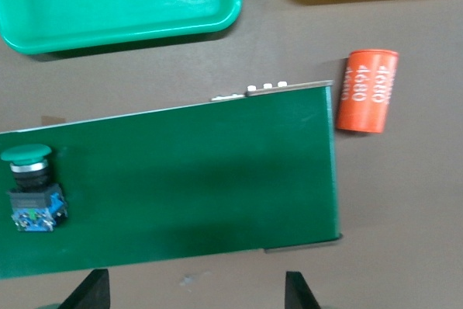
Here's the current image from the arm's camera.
Question: Is it the green tray at pixel (x=43, y=17) or the green button at pixel (x=30, y=153) that is farther from the gripper's fingertips?
Answer: green tray

Question: In this wrist-camera shot, is the orange cylinder at pixel (x=370, y=71) to the right or the left of the green tray at pixel (x=43, y=17)?
Answer: right

Question: Would a 0.08 meters forward shift leave the gripper's fingertips beyond the orange cylinder at pixel (x=370, y=71)?
Answer: Nope

